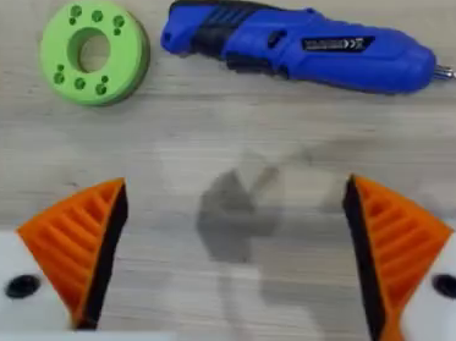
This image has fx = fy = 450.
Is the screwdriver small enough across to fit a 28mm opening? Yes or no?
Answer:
no
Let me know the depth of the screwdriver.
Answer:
approx. 320mm
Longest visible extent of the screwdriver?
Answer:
approx. 220mm
